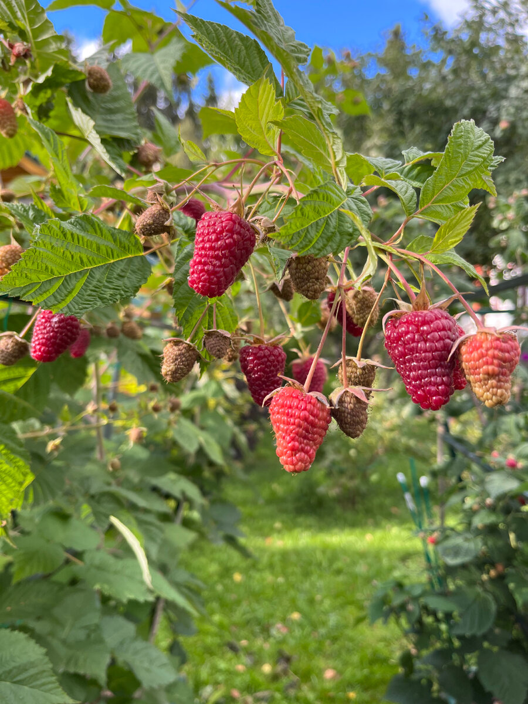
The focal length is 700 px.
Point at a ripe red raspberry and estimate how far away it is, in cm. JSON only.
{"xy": [423, 354], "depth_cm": 20.4}
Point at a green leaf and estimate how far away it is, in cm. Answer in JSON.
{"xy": [458, 172], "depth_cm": 20.6}
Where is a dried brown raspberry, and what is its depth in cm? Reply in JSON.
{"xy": [349, 412], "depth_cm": 21.8}
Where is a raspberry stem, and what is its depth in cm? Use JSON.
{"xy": [328, 323], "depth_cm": 21.6}
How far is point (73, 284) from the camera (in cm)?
21.1
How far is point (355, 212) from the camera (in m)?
0.188
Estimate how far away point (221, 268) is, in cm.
20.6
